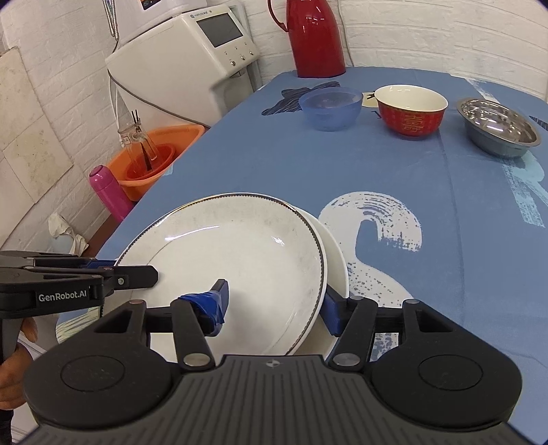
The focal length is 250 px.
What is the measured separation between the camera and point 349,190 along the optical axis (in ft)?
0.881

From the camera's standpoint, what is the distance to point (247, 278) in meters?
0.164

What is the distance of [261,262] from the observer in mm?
167

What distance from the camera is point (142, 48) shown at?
540mm

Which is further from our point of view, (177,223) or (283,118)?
(283,118)

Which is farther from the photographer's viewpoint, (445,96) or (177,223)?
(445,96)

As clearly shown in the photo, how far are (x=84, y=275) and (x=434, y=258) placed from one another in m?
0.264

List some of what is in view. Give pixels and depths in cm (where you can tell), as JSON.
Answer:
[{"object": "blue bowl", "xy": [331, 106]}, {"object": "red flask", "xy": [317, 38], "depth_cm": 51.7}, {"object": "steel bowl", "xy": [500, 127]}, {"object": "red bowl", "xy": [411, 111], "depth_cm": 26.5}, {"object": "white machine", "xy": [192, 62], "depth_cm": 55.1}]

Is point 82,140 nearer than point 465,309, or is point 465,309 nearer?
point 465,309

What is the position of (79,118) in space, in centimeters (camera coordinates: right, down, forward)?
(-69.4, -37.1, 65.4)

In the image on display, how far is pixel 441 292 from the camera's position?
16.7 cm

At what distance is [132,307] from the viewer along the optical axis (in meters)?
0.078

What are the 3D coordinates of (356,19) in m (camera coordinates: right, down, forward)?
(0.228, -0.565, 0.514)

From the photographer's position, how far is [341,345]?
0.209ft

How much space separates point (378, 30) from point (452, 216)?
618mm

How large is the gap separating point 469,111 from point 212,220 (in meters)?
0.394

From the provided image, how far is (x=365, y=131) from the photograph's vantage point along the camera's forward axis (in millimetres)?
347

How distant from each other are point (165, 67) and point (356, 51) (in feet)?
1.806
